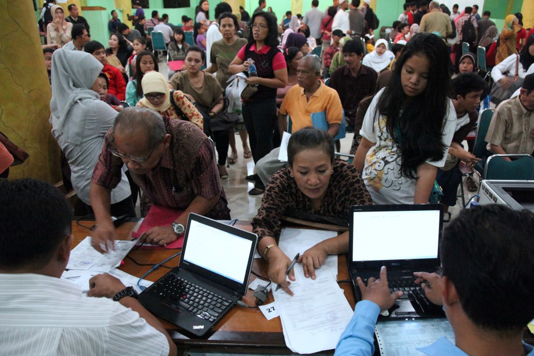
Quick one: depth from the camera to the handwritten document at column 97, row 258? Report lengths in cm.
About 163.3cm.

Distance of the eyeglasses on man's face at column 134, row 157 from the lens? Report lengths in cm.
Roughly 163.3cm.

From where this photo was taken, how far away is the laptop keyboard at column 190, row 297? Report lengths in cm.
143.4cm from the camera.

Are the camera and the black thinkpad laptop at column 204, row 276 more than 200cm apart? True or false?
False

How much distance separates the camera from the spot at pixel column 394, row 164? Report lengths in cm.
Roughly 182.8cm from the viewpoint.

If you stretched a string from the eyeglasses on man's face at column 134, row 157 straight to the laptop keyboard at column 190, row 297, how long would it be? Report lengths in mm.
Just about 500mm.

